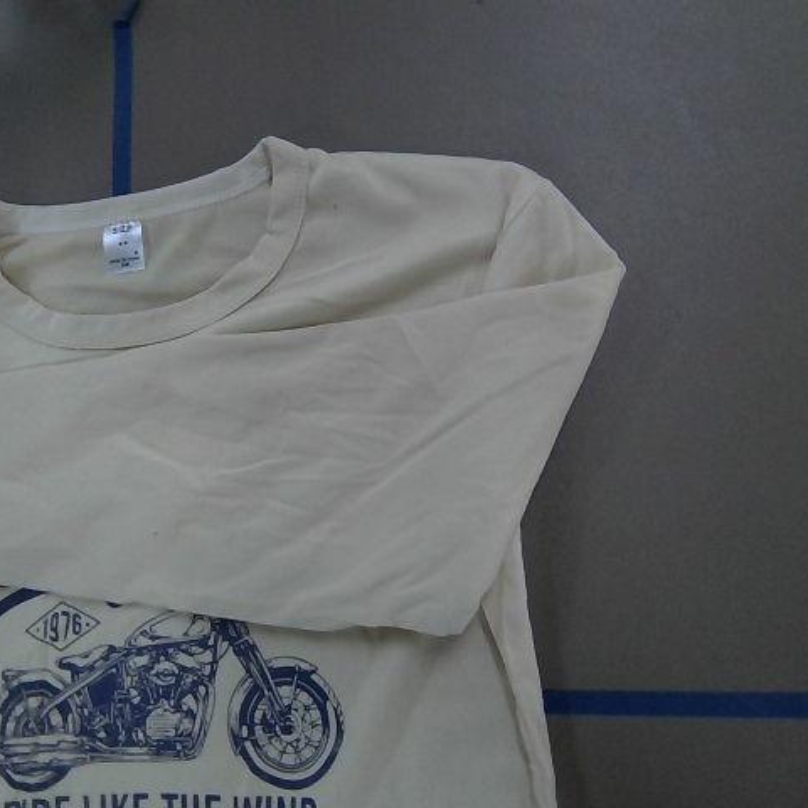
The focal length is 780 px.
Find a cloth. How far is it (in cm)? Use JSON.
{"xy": [256, 396], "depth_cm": 36.8}
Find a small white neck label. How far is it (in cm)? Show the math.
Position in the image: (125, 256)
Endpoints: (121, 223), (125, 273)
Span in the image = √((125 - 121)² + (273 - 223)²) = 50 px
Real span ≈ 2.7 cm
Distance = focal length × real span / span in the image = 780 × 2.7 / 50 = 42.1 cm
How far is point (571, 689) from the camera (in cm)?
32.3
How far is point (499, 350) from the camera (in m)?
0.337
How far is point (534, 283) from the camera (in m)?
0.341
